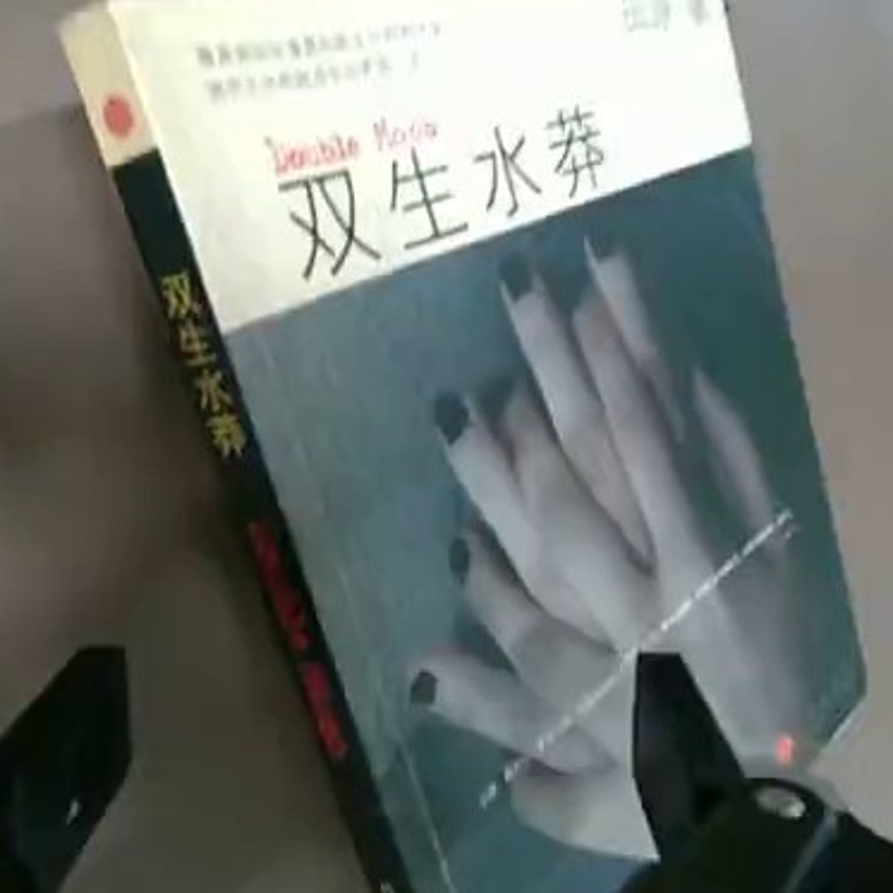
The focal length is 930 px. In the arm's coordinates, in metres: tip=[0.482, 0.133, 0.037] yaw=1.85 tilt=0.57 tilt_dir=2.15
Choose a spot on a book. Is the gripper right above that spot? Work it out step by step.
Book: pixel (448, 219)
Where the gripper would land: (386, 671)
Gap right in the picture: about 0.015 m
Gap up in the picture: about 0.079 m
Picture right, in the arm's axes = (cos(yaw), sin(yaw)) = (cos(1.85), sin(1.85)) = (-0.276, 0.961)
Picture up, in the arm's axes = (-sin(yaw), cos(yaw)) = (-0.961, -0.276)
Move = gap right * picture right + gap up * picture up = 0.015 * (-0.276, 0.961) + 0.079 * (-0.961, -0.276) = (-0.080, -0.007) m
New position = tip + move = (0.482, 0.133) + (-0.080, -0.007) = (0.402, 0.126) m
Distance to move = sqrt((-0.080)^2 + (-0.007)^2) = 0.080 m
Lined up (within 0.02 m)? 0.080 >= 0.02, so no
